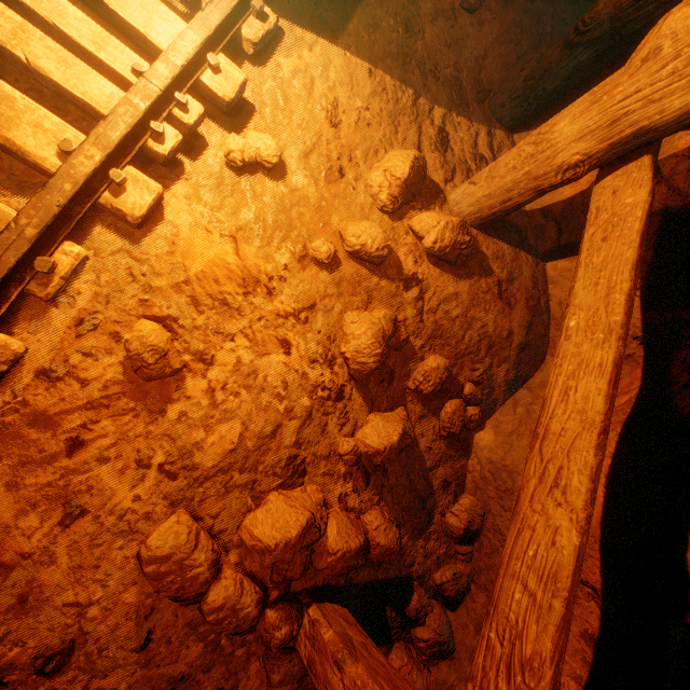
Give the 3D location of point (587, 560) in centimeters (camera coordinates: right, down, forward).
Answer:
(114, 101, 162)

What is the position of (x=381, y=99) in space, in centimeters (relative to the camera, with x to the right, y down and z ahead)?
(23, -159, 224)

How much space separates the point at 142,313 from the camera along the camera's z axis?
4.86 ft

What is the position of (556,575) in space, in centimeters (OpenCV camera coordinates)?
(66, 71, 107)

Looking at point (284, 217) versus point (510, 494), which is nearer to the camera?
point (284, 217)

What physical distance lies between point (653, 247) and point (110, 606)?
10.3 ft

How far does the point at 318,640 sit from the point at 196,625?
1.63 ft

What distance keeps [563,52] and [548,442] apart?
2.59m

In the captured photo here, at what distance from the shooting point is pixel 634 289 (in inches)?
54.5

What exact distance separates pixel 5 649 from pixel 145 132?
6.65 ft

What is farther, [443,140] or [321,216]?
[443,140]

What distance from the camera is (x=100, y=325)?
1.39m

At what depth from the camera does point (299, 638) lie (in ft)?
4.83

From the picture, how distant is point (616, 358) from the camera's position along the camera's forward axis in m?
1.27

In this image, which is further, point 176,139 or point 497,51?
point 497,51

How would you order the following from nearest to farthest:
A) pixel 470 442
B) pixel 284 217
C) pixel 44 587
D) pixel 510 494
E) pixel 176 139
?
pixel 44 587
pixel 176 139
pixel 284 217
pixel 510 494
pixel 470 442

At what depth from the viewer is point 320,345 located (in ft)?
6.07

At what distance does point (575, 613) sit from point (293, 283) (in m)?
2.12

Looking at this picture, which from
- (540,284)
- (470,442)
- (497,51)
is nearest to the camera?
(470,442)

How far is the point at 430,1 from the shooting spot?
8.59ft

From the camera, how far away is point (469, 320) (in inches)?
90.7

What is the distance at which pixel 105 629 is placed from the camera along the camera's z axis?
1274 millimetres

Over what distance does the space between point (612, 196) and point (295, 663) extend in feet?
8.49
